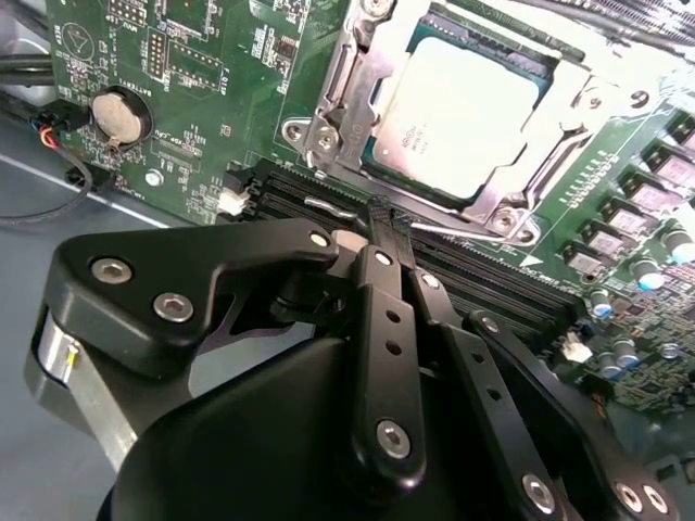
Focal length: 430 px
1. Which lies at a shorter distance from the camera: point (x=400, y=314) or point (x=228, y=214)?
point (x=400, y=314)
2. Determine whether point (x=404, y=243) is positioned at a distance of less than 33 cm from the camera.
yes
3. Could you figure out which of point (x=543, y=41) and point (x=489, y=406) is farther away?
point (x=543, y=41)
